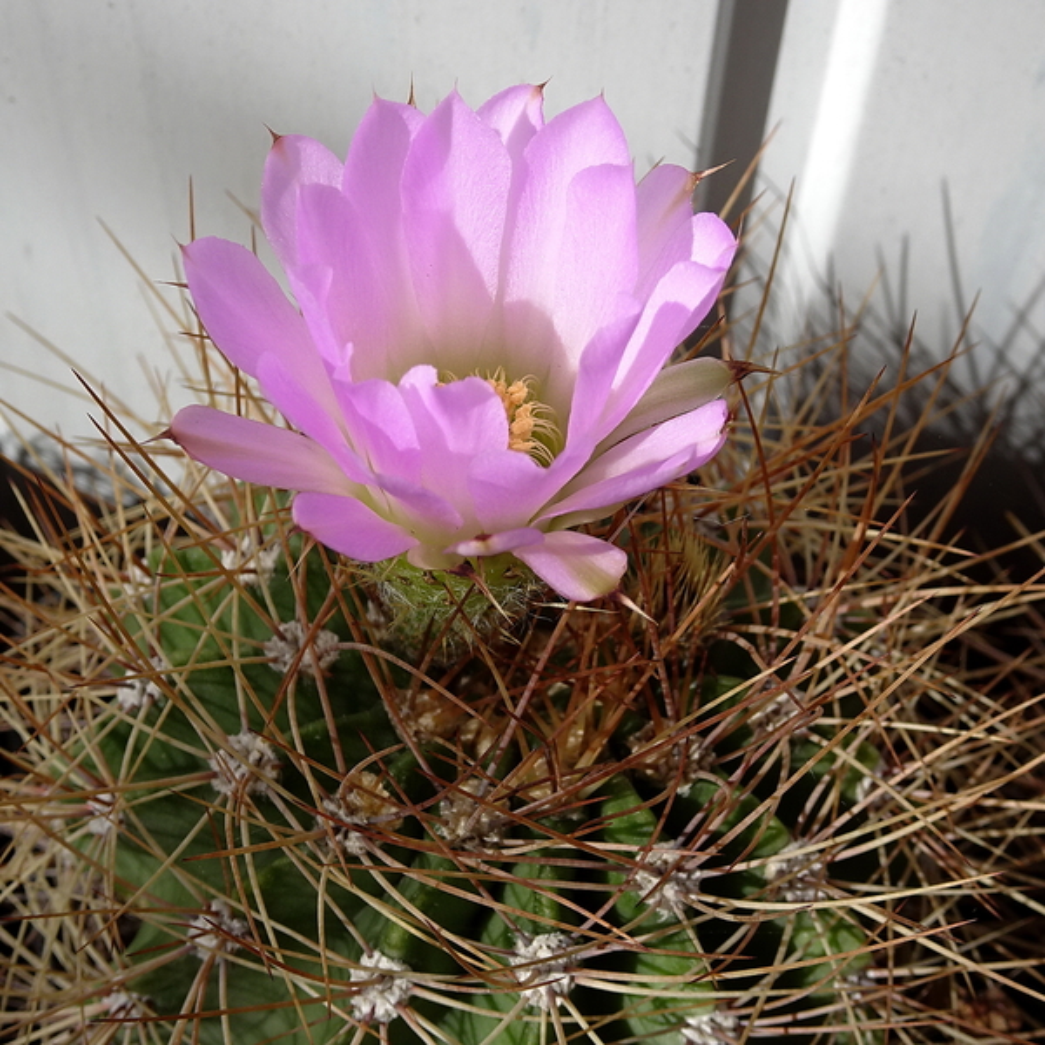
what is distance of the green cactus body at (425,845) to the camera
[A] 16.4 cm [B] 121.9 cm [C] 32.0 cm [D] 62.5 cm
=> A
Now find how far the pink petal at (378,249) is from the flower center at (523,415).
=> 2.3 cm
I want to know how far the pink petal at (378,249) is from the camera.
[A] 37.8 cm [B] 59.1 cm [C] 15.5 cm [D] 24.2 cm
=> C
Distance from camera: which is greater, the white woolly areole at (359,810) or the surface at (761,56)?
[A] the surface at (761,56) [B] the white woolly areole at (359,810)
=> A
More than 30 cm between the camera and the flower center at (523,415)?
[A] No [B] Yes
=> A
